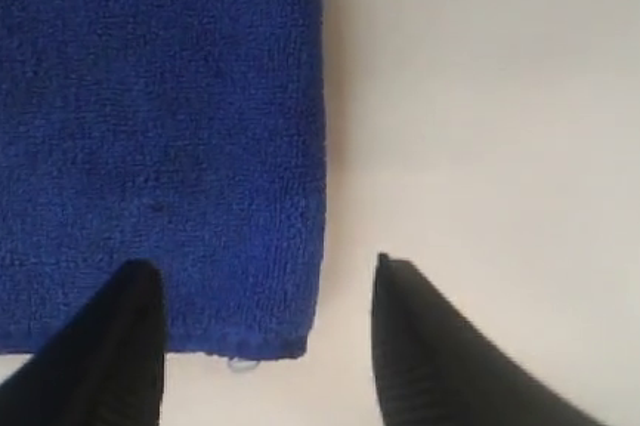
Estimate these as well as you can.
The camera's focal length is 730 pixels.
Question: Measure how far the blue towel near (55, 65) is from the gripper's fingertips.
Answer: Approx. 0.084 m

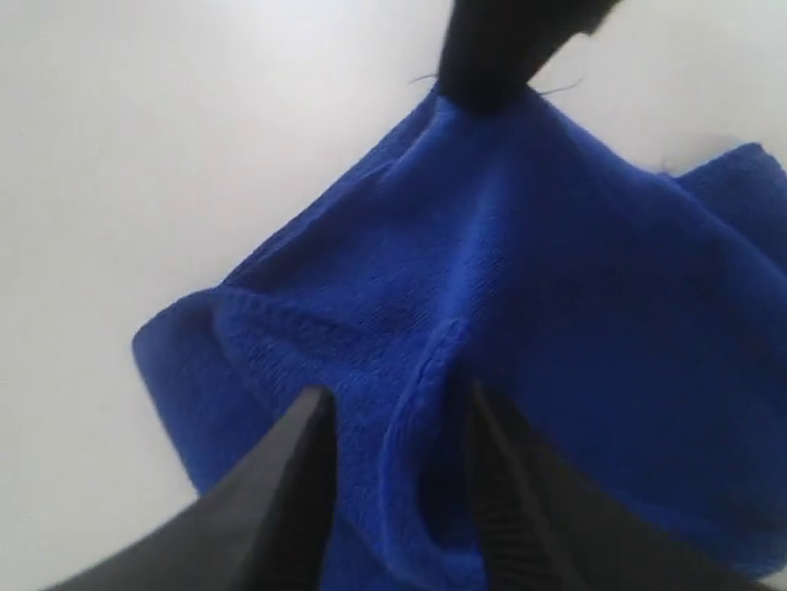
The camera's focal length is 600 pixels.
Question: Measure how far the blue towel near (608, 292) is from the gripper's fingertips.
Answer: Approx. 0.108 m

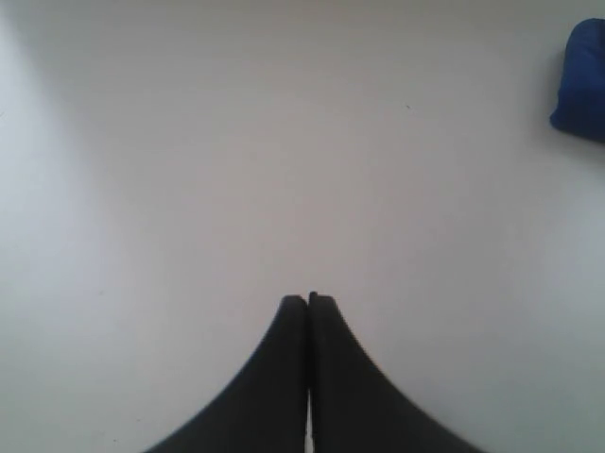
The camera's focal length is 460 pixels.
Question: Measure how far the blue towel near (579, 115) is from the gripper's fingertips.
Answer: Approx. 0.311 m

